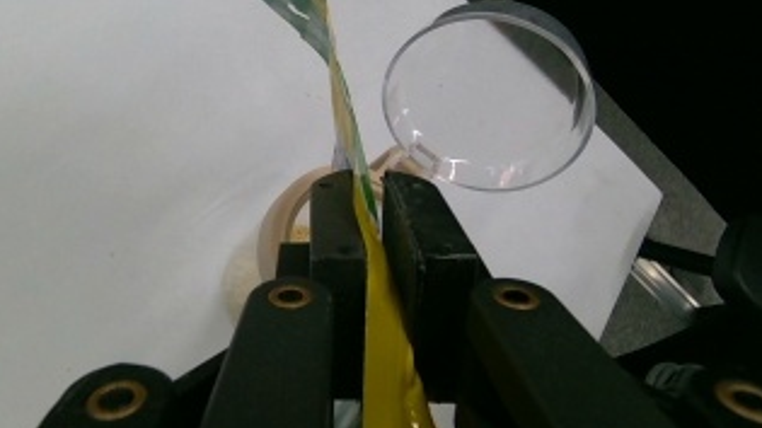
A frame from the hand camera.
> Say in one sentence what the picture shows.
The picture shows a black gripper holding a thin yellow and green packet near a round beige container and a clear round lid-like piece on a white surface.
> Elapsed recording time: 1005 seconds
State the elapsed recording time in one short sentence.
The elapsed recording time is 1005 seconds.
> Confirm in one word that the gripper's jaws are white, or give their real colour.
Black
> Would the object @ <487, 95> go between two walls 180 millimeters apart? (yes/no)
yes
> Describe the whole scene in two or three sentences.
A black gripper holds a thin yellow and green packet edge-on between its jaws. Behind the jaws is a round beige container with a clear round lid-like piece beside it, on a white surface. The top right of the view is dark.
